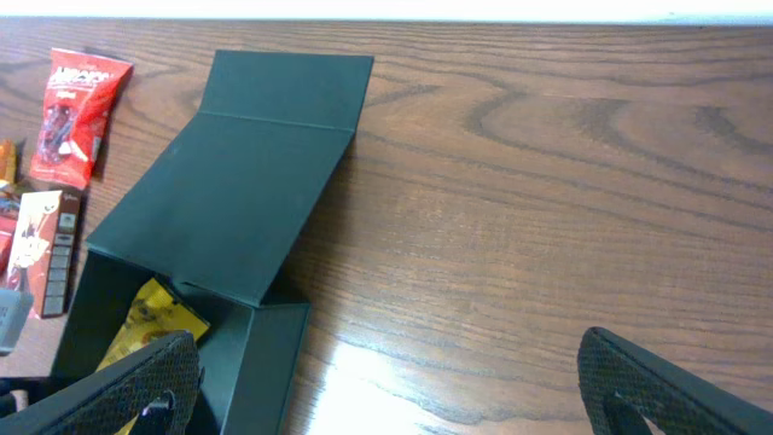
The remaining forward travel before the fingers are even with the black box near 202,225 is 237 mm.
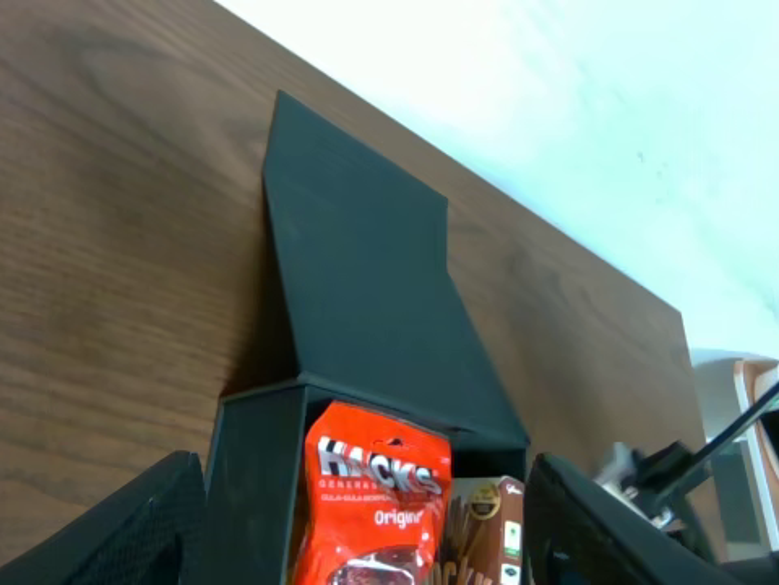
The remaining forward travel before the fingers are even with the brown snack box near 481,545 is 157 mm.
